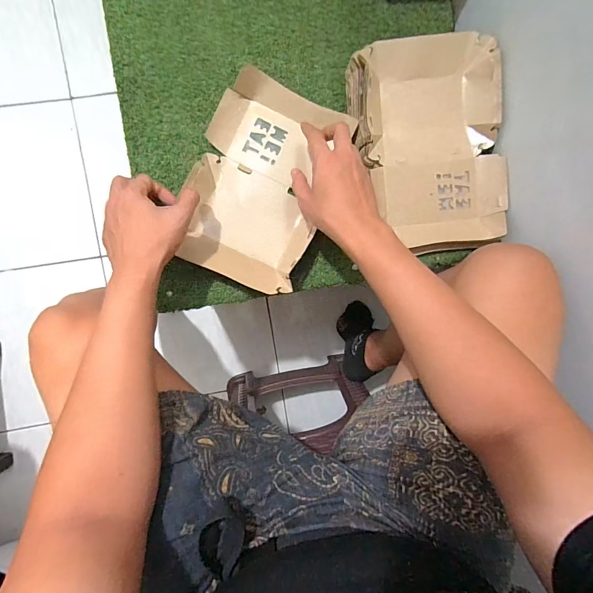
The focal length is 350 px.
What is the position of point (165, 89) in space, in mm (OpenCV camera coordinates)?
(-191, -301, 516)

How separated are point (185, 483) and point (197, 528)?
0.04 meters

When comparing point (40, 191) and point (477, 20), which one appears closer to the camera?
point (477, 20)

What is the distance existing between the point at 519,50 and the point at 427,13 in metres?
0.17

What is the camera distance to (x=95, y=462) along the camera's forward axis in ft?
1.01

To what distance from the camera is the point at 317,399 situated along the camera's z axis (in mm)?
964

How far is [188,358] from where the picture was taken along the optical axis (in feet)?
3.21

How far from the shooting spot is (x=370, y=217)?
0.40m

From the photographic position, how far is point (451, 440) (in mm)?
380

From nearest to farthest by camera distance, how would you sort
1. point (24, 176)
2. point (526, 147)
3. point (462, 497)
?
point (462, 497), point (526, 147), point (24, 176)

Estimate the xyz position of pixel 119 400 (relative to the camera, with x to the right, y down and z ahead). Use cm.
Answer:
(-16.6, 9.7, 33.3)

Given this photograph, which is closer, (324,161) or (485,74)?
(324,161)

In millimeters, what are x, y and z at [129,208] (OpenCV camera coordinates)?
(-191, -101, 406)

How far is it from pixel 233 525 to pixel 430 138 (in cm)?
57.4

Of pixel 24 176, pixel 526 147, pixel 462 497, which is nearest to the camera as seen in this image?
pixel 462 497

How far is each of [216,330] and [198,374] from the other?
0.486 feet

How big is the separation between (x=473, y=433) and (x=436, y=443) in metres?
0.07

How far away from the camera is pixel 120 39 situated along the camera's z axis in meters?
0.50

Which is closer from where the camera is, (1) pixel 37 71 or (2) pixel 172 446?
(2) pixel 172 446

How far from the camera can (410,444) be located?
405 millimetres

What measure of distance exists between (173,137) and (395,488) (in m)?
0.55

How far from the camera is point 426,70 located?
0.52 meters

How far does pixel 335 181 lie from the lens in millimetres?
409
